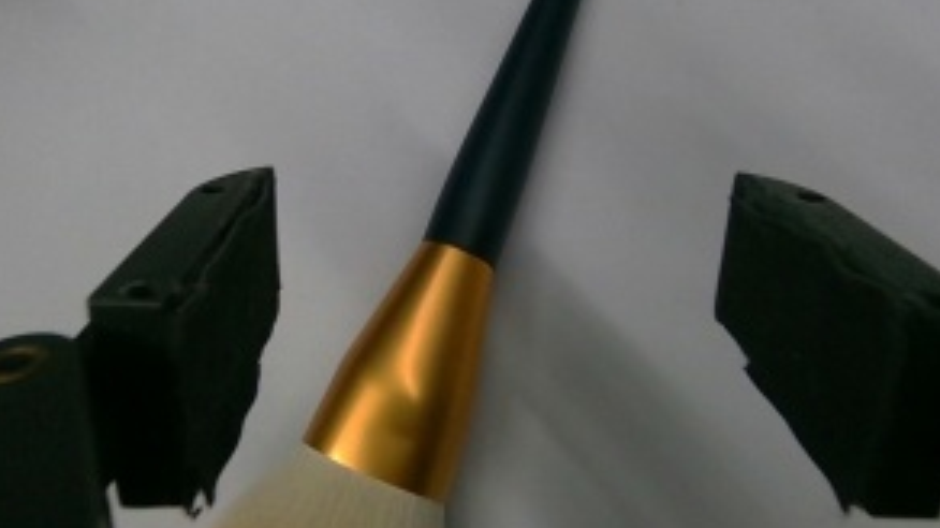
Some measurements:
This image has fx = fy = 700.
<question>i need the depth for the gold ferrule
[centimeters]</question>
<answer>13.0 cm.</answer>
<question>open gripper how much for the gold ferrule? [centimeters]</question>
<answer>2.5 cm.</answer>
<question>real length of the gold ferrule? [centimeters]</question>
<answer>4.5 cm.</answer>
